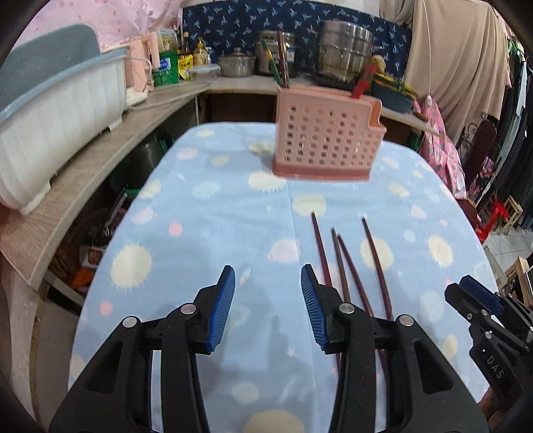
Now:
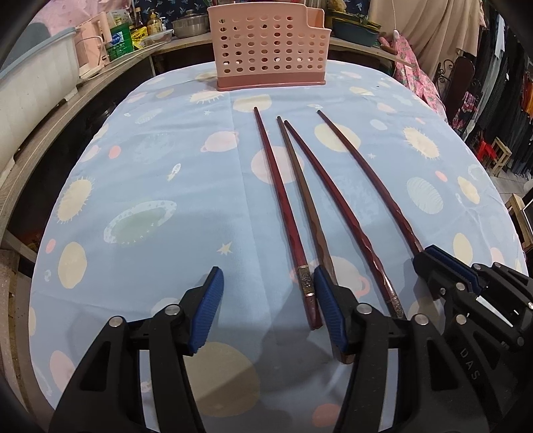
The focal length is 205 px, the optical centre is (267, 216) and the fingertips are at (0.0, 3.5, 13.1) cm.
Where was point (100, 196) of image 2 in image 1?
[165, 278]
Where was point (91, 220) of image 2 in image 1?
[156, 302]
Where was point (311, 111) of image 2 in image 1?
[359, 221]
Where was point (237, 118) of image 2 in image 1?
[297, 223]
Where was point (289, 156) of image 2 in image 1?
[340, 275]
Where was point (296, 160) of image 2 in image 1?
[345, 281]
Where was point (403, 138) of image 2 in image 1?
[427, 248]
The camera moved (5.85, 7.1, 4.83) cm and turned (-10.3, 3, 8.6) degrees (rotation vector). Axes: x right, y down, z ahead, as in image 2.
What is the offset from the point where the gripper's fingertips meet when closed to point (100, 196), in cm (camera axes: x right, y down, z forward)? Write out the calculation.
In image 1: (165, 278)
Lens distortion: too large to triangulate
Depth ≈ 16.2 cm
Right of the camera ≈ -17.5 cm
Down from the camera ≈ -2.1 cm
Offset = (right, down, depth) - fingertips = (-17.5, -2.1, 16.2) - (0.0, 3.5, 13.1) = (-17.5, -5.6, 3.1) cm
Is that point where the fingertips would close? no
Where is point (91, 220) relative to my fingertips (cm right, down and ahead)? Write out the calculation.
In image 1: (156, 302)
Lens distortion: too large to triangulate
Depth ≈ 14.6 cm
Right of the camera ≈ -17.2 cm
Down from the camera ≈ 0.5 cm
Offset = (right, down, depth) - fingertips = (-17.2, 0.5, 14.6) - (0.0, 3.5, 13.1) = (-17.2, -3.0, 1.5) cm
Is that point where the fingertips would close? no
